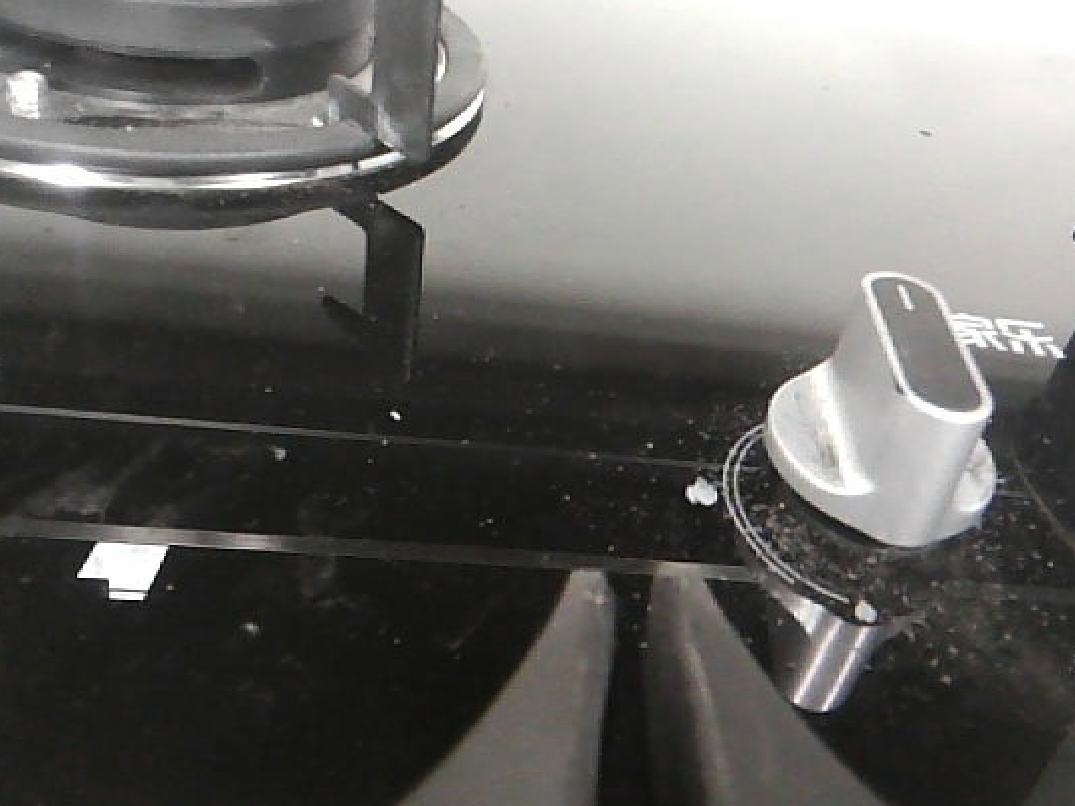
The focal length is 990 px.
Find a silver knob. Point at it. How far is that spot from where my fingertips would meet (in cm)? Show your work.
Where the fingertips would meet: pixel (634, 642), depth: about 11.6 cm
Silver knob: pixel (875, 431), depth: about 17.0 cm
Forward = object depth - fingertip depth = 17.0 - 11.6 = 5.4 cm
Right of the fingertips: about 4.1 cm
Down from the fingertips: about -2.1 cm
Total distance = sqrt(forward^2 + right^2 + down^2) = sqrt(5.4^2 + 4.1^2 + (-2.1)^2) = 7.1 cm
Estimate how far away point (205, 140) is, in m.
0.247
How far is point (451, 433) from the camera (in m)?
0.191
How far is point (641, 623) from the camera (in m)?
0.162
